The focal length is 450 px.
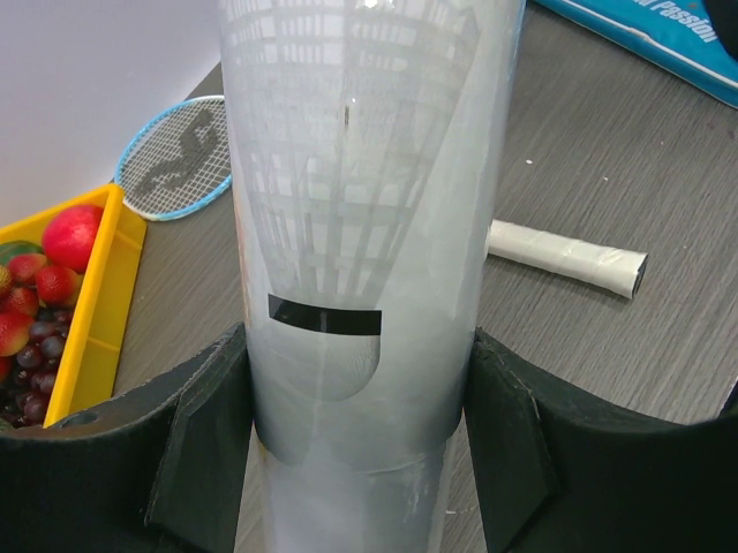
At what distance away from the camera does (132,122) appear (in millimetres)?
646

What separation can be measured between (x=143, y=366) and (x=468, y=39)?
1.475ft

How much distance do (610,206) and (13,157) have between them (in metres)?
0.68

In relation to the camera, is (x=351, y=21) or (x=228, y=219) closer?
(x=351, y=21)

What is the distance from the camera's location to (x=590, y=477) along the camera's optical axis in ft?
0.20

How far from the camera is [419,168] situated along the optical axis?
0.277ft

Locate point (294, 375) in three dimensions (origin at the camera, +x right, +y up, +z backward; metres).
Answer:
(-0.017, -0.022, -0.104)

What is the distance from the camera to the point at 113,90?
61.3 centimetres

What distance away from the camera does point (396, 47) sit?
0.08 metres

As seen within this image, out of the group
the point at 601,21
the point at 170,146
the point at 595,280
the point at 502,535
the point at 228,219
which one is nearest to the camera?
the point at 502,535

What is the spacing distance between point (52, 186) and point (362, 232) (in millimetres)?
684

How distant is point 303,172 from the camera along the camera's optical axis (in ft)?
0.28

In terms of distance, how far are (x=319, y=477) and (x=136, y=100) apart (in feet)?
2.25

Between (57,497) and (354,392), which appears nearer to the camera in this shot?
(57,497)

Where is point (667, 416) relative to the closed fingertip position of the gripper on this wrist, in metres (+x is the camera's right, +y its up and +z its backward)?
(0.178, -0.063, -0.115)

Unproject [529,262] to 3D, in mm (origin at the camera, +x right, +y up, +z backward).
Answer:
(115, 12, -327)

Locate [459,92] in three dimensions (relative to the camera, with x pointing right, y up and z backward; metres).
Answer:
(0.016, 0.034, -0.082)

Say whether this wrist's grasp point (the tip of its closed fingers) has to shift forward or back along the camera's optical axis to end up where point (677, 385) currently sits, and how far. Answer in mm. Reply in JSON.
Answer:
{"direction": "forward", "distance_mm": 120}

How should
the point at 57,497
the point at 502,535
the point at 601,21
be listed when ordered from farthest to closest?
the point at 601,21
the point at 502,535
the point at 57,497

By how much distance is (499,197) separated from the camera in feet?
1.23

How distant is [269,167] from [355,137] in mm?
19

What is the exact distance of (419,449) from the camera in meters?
0.11

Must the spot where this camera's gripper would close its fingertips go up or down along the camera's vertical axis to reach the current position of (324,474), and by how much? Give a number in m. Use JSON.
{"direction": "down", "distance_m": 0.031}

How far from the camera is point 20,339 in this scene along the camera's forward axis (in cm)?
40.5

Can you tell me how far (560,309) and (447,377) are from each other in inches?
9.23

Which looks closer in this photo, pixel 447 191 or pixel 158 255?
pixel 447 191

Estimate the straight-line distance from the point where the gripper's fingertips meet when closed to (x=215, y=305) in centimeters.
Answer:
32.6
